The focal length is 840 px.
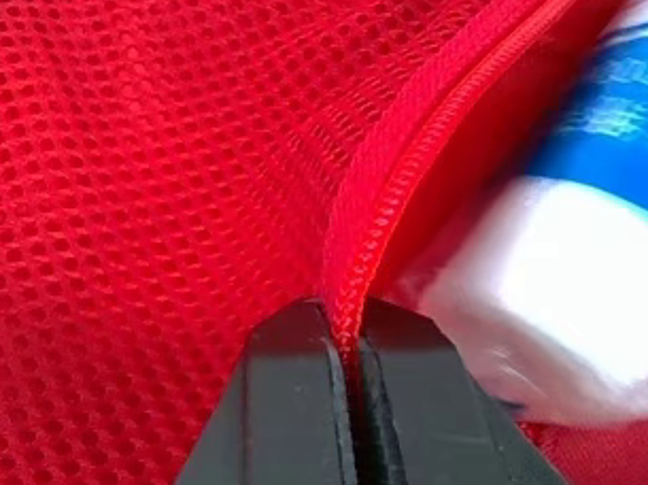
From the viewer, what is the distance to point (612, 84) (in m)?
0.128

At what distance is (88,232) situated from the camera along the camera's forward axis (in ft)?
0.410

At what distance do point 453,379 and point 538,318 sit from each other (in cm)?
4.0

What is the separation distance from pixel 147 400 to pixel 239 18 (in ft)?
0.265

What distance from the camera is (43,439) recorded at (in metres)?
0.102

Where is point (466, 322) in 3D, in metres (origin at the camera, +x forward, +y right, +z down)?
(0.111, 0.019, 0.010)

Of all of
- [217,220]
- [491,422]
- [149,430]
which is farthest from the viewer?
[217,220]

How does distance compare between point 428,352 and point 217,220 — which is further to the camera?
point 217,220

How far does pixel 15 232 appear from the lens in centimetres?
12.5

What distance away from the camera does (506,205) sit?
4.62 inches

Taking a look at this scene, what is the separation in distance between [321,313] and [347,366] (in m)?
0.013

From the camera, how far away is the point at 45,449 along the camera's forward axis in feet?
0.331

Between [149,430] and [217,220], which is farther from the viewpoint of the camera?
[217,220]

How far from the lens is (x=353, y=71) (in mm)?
150

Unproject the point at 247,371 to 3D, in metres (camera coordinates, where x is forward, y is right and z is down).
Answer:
(0.074, -0.007, 0.011)

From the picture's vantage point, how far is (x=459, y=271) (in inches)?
4.42

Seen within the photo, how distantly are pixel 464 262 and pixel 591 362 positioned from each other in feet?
0.067

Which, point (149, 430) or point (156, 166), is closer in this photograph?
point (149, 430)

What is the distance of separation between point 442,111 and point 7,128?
0.237 feet

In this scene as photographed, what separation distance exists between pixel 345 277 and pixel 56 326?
0.045 m

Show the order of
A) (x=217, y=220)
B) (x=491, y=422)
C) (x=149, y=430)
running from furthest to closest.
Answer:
1. (x=217, y=220)
2. (x=149, y=430)
3. (x=491, y=422)

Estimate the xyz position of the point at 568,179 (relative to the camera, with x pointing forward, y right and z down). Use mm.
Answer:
(118, 34, -9)

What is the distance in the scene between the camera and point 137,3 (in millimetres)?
157
